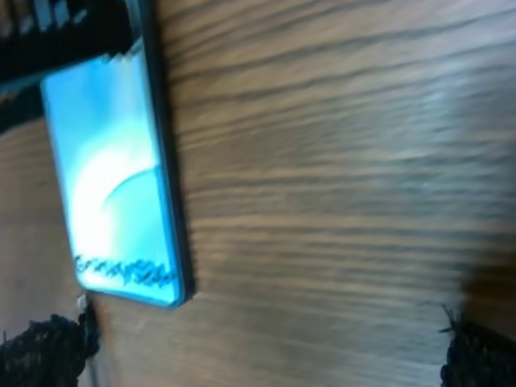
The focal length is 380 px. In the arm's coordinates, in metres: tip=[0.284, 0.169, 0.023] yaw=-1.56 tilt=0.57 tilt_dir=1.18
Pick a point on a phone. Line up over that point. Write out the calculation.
Phone: pixel (115, 176)
Going straight down, the gripper lands at: (323, 288)
Offset right in the image ≈ -0.092 m
Offset up in the image ≈ 0.029 m
Image right, in the arm's axes = (cos(yaw), sin(yaw)) = (cos(-1.56), sin(-1.56)) = (0.011, -1.000)
Image up, in the arm's axes = (-sin(yaw), cos(yaw)) = (1.000, 0.011)
Move = offset right * image right + offset up * image up = -0.092 * (0.011, -1.000) + 0.029 * (1.000, 0.011) = (0.028, 0.092) m
New position = tip + move = (0.284, 0.169) + (0.028, 0.092) = (0.312, 0.261) m
Distance to move = sqrt(0.028^2 + 0.092^2) = 0.096 m
Lined up already (within 0.02 m)? 0.096 >= 0.02, so no
